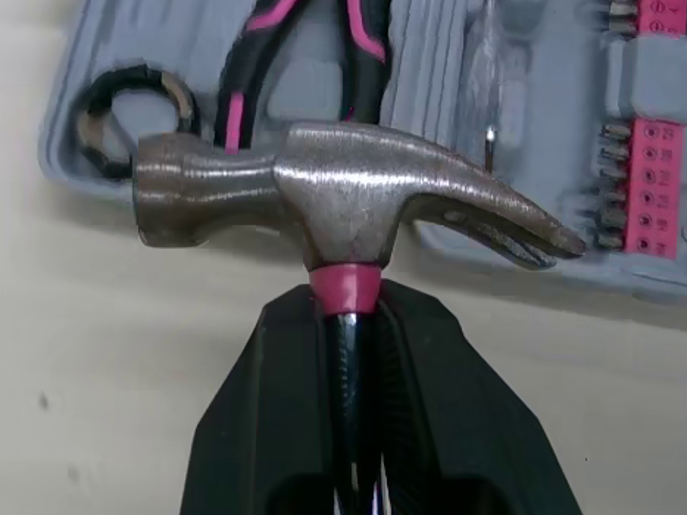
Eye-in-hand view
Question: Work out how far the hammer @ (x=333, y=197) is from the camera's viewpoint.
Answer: 0.090 m

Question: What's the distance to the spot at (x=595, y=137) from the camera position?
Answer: 0.195 m

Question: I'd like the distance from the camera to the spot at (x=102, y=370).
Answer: 0.190 m

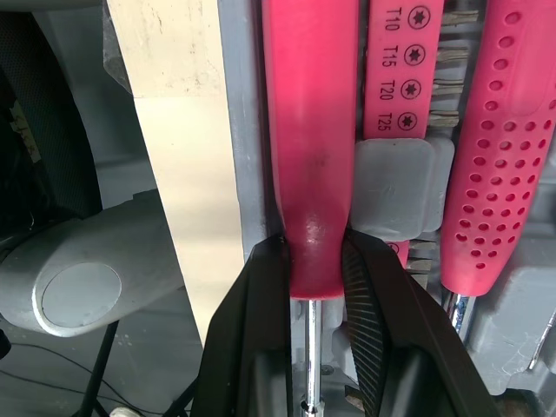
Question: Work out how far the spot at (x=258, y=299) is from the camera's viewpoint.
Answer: 0.068 m

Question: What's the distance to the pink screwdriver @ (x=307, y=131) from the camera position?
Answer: 0.079 m

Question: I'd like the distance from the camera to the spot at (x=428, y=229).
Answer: 0.102 m

